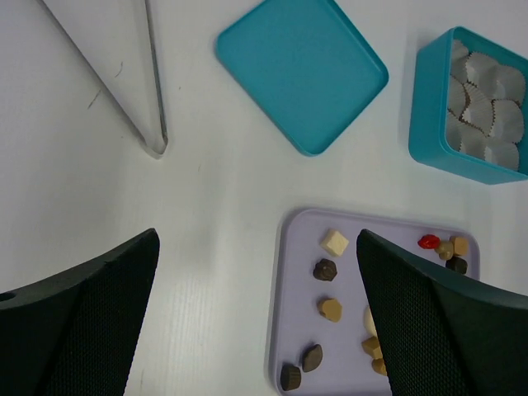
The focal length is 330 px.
The real-world width of the dark brown oval chocolate at (x=325, y=271) is close to 1.0 inches.
The white paper cup at (x=508, y=120) sits 19.8 inches from the camera.
From where the picture was taken, the dark brown oval chocolate at (x=325, y=271) is about 14.8 inches away.
